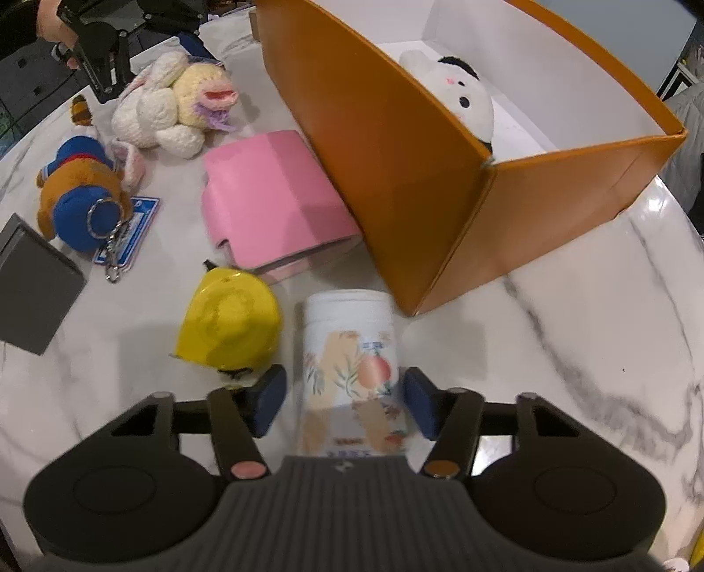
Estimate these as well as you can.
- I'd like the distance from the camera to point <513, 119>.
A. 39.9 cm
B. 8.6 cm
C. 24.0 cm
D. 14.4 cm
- C
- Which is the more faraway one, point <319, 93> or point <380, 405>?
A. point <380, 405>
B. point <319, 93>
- B
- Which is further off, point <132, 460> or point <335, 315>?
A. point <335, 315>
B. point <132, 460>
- A
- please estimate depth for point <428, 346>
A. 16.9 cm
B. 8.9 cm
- A
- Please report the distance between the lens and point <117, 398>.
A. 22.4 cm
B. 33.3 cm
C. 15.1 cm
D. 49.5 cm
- C
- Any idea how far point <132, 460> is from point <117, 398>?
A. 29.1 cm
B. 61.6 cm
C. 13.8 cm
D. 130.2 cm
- C
